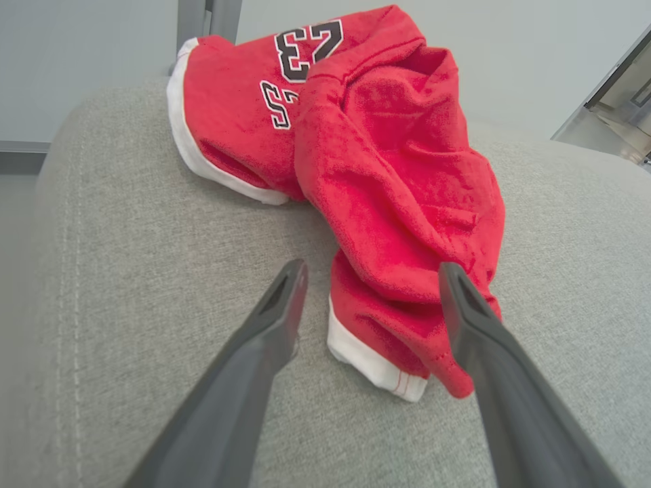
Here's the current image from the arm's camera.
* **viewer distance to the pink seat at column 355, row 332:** Not in view
